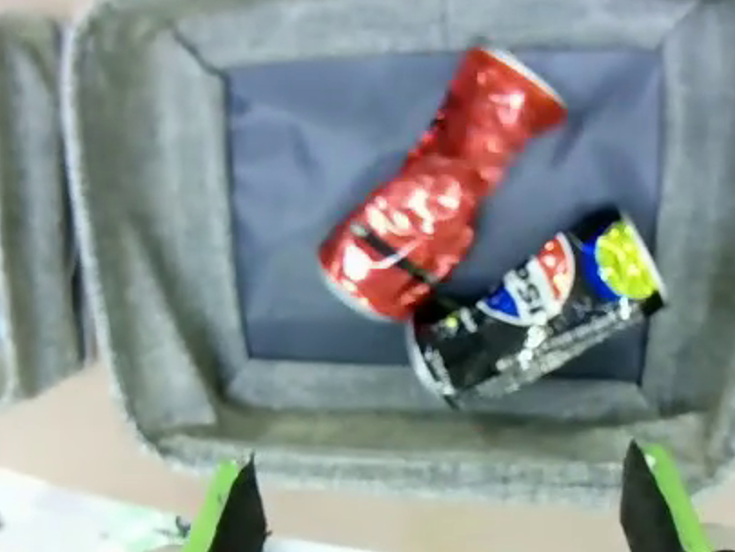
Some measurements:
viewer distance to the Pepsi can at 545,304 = 26.6 centimeters
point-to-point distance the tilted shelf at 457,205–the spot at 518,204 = Not in this picture
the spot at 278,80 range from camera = 31.7 centimeters
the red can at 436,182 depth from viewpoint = 26.7 centimeters
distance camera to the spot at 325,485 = 28.7 centimeters
